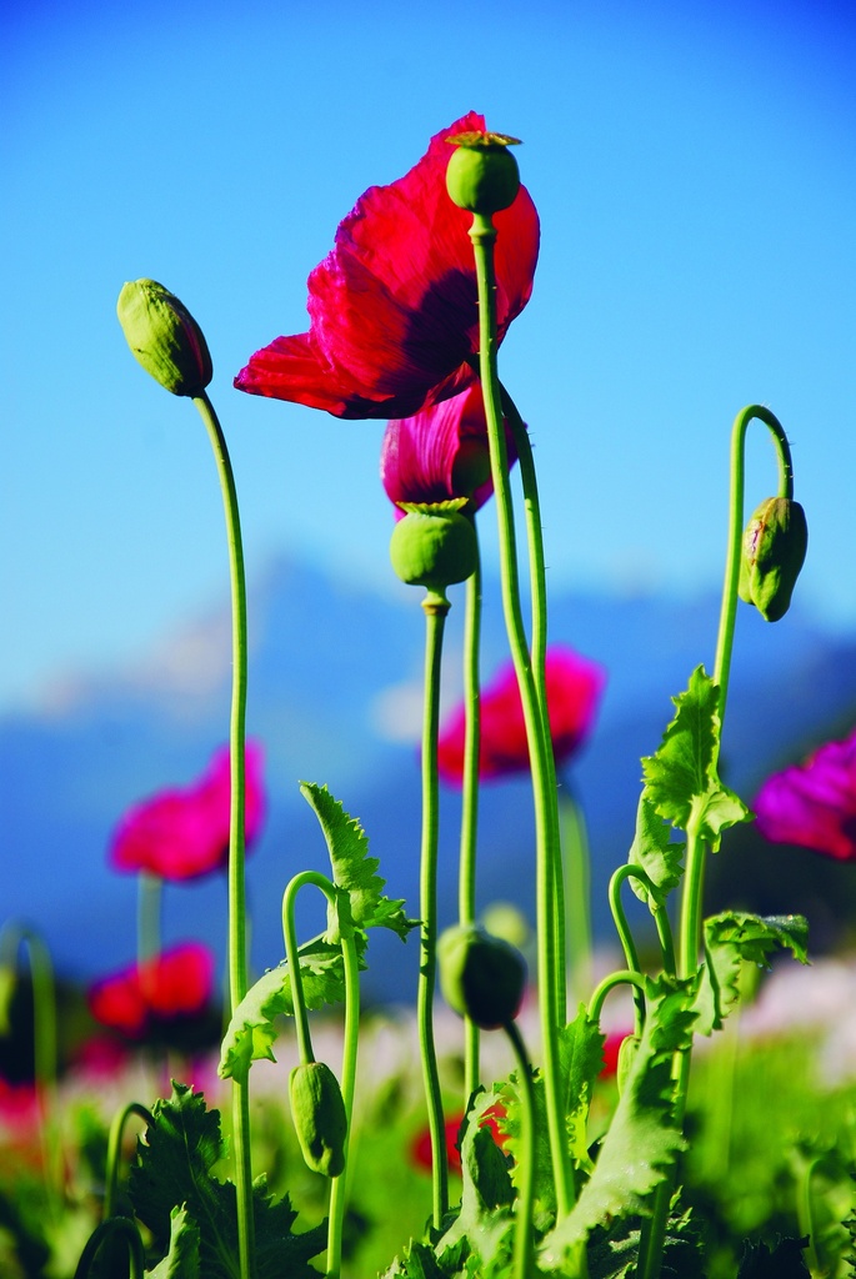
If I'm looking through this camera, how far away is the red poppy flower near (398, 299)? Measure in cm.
51.0
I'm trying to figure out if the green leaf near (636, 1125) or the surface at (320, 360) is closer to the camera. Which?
green leaf near (636, 1125)
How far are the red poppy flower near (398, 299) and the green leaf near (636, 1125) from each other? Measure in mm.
205
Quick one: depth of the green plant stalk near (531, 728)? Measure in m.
0.449
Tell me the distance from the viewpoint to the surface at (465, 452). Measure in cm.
54.1
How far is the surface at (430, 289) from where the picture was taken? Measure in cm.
50.9
